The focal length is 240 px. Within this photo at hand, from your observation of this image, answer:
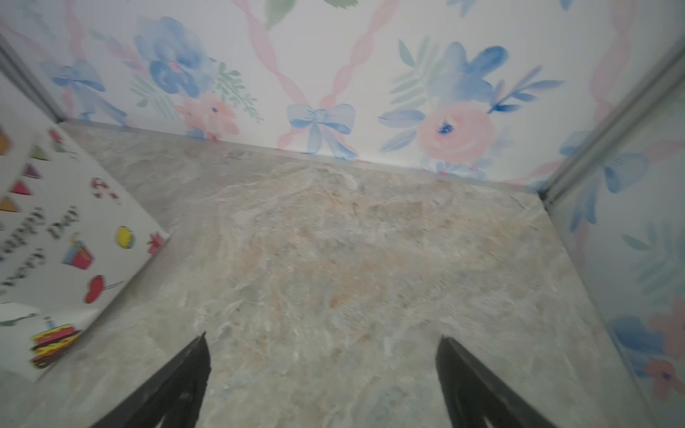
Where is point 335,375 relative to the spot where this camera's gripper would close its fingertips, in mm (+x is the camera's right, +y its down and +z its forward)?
(10, 136, 203)

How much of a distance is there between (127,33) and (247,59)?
0.24 meters

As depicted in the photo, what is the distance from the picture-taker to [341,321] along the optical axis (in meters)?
0.34

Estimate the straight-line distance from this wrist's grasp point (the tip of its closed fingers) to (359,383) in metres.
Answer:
0.25

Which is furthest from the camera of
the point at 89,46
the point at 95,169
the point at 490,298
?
the point at 89,46

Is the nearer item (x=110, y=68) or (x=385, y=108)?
(x=385, y=108)

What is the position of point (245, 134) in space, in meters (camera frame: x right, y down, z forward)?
(-0.196, -0.179, 0.576)

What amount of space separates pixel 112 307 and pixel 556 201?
0.84m

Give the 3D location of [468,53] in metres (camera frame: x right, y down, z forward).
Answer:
(0.226, -0.241, 0.383)

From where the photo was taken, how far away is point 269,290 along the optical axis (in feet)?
1.19

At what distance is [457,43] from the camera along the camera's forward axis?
1.238 ft

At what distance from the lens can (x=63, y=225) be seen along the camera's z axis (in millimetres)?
265

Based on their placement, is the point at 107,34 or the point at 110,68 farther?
the point at 110,68

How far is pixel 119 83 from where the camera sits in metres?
0.55

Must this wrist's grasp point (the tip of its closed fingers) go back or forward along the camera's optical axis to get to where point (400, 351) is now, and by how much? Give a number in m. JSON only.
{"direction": "forward", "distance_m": 0.223}

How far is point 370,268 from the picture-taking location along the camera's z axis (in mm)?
389

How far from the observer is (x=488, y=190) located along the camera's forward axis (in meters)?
0.50

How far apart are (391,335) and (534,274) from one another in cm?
27.6

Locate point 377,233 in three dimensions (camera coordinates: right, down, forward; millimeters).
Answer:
(89, 32, 432)

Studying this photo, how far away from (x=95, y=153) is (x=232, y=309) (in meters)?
0.51

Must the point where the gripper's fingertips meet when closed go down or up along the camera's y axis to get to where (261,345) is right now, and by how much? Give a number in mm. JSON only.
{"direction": "down", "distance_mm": 111}

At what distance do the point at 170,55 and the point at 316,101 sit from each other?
30.4cm

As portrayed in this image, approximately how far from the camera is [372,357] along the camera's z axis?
312 millimetres

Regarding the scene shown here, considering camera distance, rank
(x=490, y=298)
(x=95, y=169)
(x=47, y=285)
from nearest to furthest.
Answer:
(x=47, y=285) < (x=95, y=169) < (x=490, y=298)

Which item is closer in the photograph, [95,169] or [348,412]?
[348,412]

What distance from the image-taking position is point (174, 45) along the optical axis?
1.526ft

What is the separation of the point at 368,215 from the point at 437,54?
276 mm
